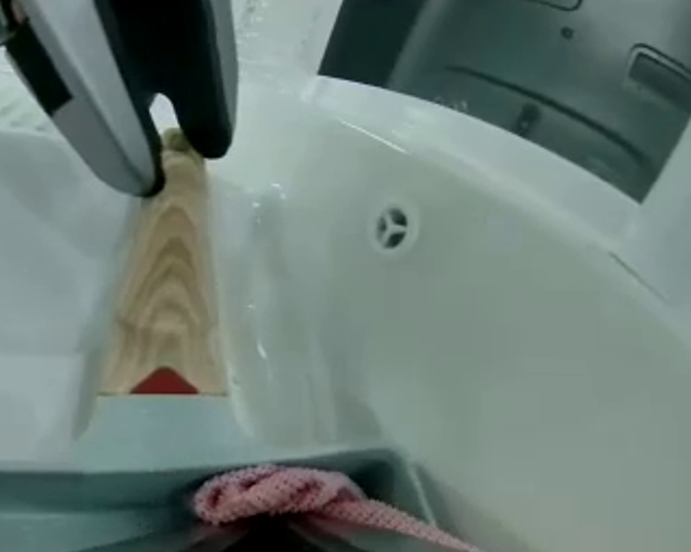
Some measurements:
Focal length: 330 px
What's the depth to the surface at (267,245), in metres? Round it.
I'd estimate 0.21 metres.
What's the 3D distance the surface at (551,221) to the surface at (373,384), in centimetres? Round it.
Straight line: 9 centimetres.
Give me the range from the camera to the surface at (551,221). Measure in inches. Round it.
Depth: 5 inches.
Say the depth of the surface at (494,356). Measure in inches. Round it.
Its depth is about 4 inches.
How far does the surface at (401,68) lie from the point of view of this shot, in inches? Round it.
About 21 inches from the camera.
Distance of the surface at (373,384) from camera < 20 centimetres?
Yes.
